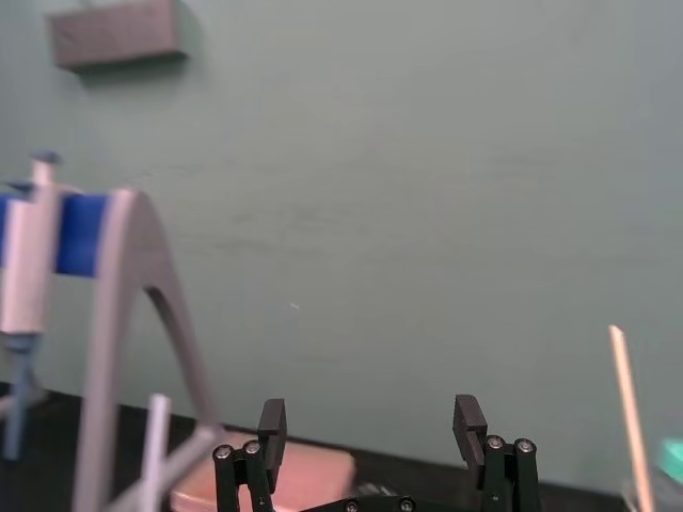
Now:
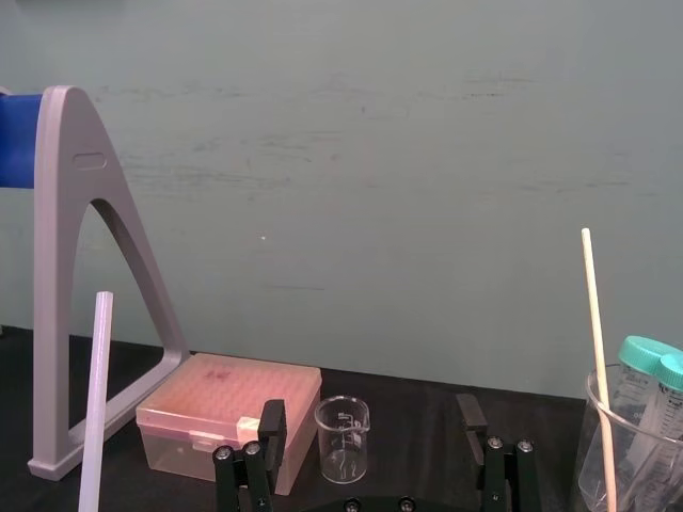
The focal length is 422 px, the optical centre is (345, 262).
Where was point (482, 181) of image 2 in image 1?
[512, 254]
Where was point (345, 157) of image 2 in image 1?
[376, 229]
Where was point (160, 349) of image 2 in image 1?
[192, 421]
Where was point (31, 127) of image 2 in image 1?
[97, 223]
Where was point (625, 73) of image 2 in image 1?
[652, 153]
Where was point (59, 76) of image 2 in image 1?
[117, 154]
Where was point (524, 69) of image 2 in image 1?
[550, 149]
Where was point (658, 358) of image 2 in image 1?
out of view
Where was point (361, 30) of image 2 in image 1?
[392, 114]
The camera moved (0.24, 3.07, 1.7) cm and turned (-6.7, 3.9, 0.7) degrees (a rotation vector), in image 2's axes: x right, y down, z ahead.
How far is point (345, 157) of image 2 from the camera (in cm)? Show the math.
In image 1: (376, 229)
Lens distortion: small
Without the rotation = (376, 229) rotated by (6.7, -3.9, -0.7) degrees = (347, 179)
Shift in y = 179 - 157 = 22 px
Pixels from centre = 179 - 262 = -83 px
Depth = (focal length * move down - pixels from centre * move ahead) / shift = (422 * 3.07 - (-83) * 1.7) / 22 = (1295.54 - (-141.1)) / 22 = 1436.64 / 22 = 65.3 cm
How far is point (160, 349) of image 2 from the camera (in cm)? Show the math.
In image 1: (192, 421)
Lens distortion: small
Without the rotation = (192, 421) rotated by (6.7, -3.9, -0.7) degrees = (167, 372)
Shift in y = 372 - 349 = 23 px
Pixels from centre = 372 - 262 = 110 px
Depth = (focal length * move down - pixels from centre * move ahead) / shift = (422 * 3.07 - 110 * 1.7) / 23 = (1295.54 - 187) / 23 = 1108.54 / 23 = 48.2 cm
